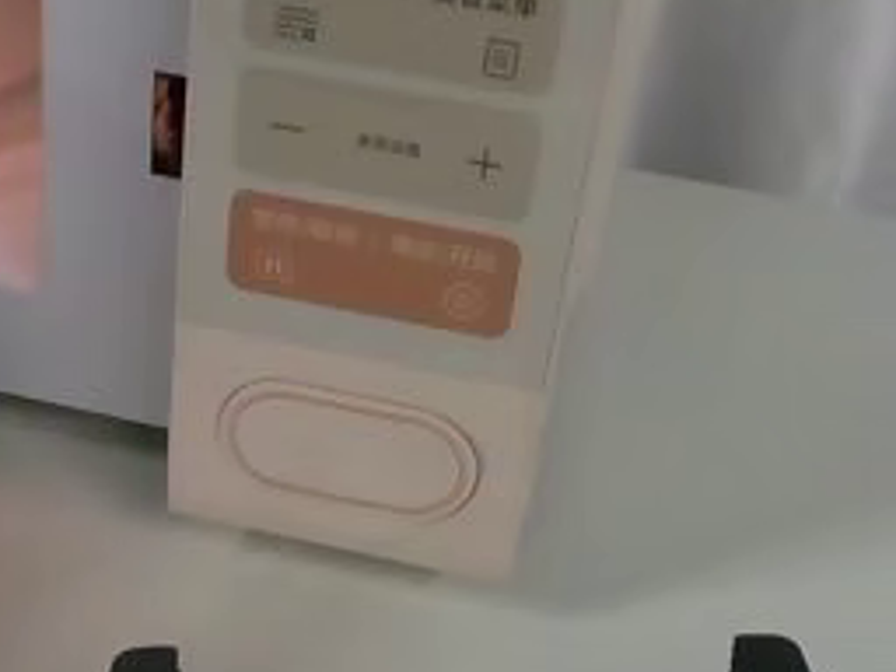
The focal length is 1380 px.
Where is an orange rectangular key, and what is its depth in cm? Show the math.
Position in the image: (383, 267)
Endpoints: (228, 236), (517, 290)
Size in pixels = √((517 − 228)² + (290 − 236)²) = 294 px
Actual size ≈ 6.0 cm
Distance from the camera = focal length × actual size ÷ size in pixels = 1380 × 6.0 ÷ 294 = 28.2 cm
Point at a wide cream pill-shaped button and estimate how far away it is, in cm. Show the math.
Position in the image: (355, 449)
Endpoints: (217, 423), (478, 476)
Size in pixels = √((478 − 217)² + (476 − 423)²) = 266 px
Actual size ≈ 5.8 cm
Distance from the camera = focal length × actual size ÷ size in pixels = 1380 × 5.8 ÷ 266 = 30.1 cm
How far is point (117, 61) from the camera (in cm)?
27.0
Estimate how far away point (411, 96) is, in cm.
26.0
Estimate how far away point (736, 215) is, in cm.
51.7
